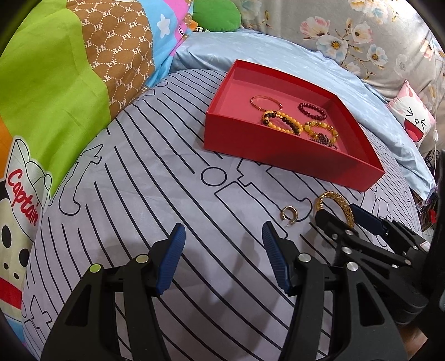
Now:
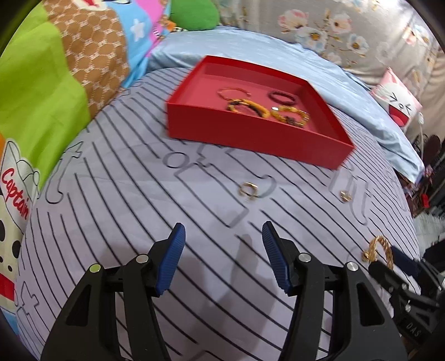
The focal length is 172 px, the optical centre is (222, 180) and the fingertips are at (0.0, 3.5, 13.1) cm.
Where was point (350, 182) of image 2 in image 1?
[374, 203]
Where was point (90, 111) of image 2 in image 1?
[111, 110]
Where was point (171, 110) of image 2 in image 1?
[209, 120]
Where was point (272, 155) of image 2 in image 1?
[308, 175]
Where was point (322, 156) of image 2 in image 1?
[353, 179]
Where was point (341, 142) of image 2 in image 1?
[373, 167]
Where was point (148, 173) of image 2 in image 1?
[182, 189]
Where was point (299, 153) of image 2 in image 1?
[332, 174]
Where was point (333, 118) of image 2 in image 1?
[364, 139]
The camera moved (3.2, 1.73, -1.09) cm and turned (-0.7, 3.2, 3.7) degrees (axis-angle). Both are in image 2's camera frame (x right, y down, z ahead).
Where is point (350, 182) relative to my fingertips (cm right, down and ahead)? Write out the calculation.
Match in image 1: (374, 203)
Lens distortion: too large to triangulate
Estimated depth ≈ 21.1 cm
Right of the camera ≈ 19.8 cm
Down from the camera ≈ 0.3 cm
From the fingertips = (right, down, depth) − fingertips = (19.8, 0.3, 21.1) − (0.0, 3.5, 13.1) = (19.8, -3.2, 8.0) cm
Between the fingers? no
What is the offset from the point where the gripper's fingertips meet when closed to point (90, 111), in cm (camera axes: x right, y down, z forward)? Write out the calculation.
Match in image 1: (111, 110)
Lens distortion: too large to triangulate
Estimated depth ≈ 20.0 cm
Right of the camera ≈ -21.5 cm
Down from the camera ≈ -11.3 cm
From the fingertips = (right, down, depth) − fingertips = (-21.5, -11.3, 20.0) − (0.0, 3.5, 13.1) = (-21.5, -14.8, 6.9) cm
Between the fingers? no
